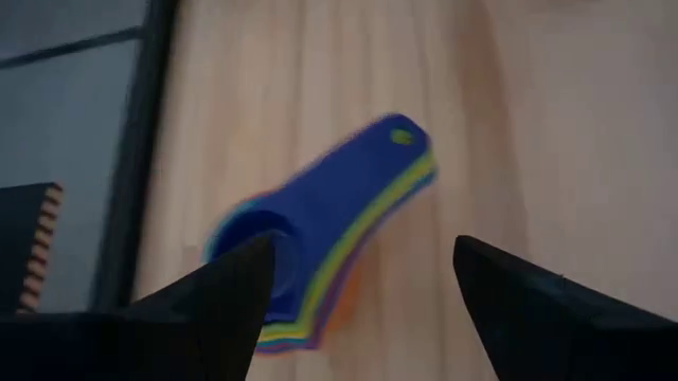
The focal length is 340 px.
Q1. left or right of the jaws: the stacked handles at (387, 159)
A1. right

Q2. Tell me whether the jaws would still fall short of the stacked handles at (387, 159) once pushed 9.5 cm along their axis. (yes/no)
A2. no

Q3. Should the gripper go up or down in the onboard camera view so it's aimed squarely at the stacked handles at (387, 159)?
A3. up

